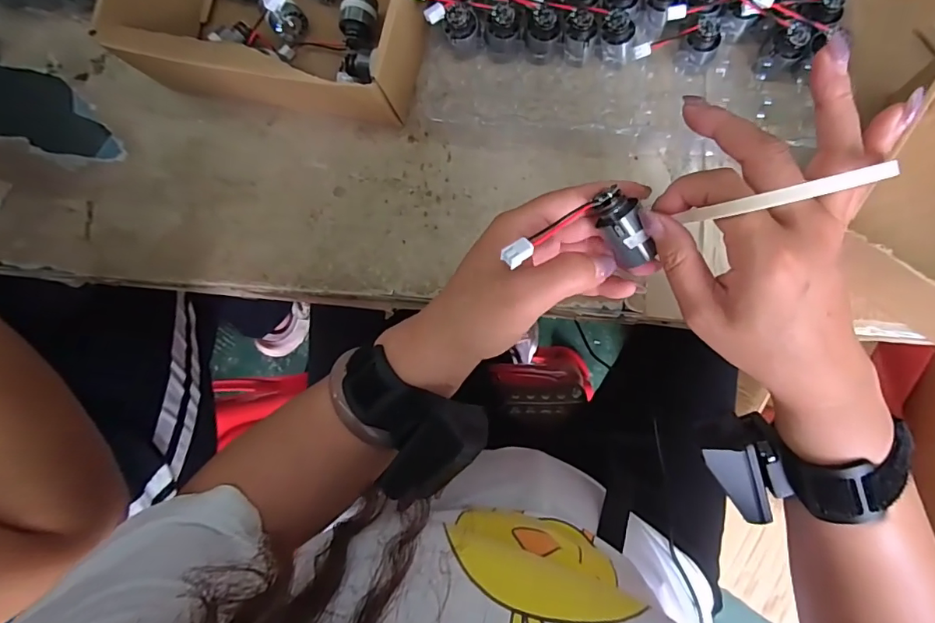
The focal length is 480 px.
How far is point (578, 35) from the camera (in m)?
0.373
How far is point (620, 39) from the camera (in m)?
0.371
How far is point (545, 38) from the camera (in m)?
0.373
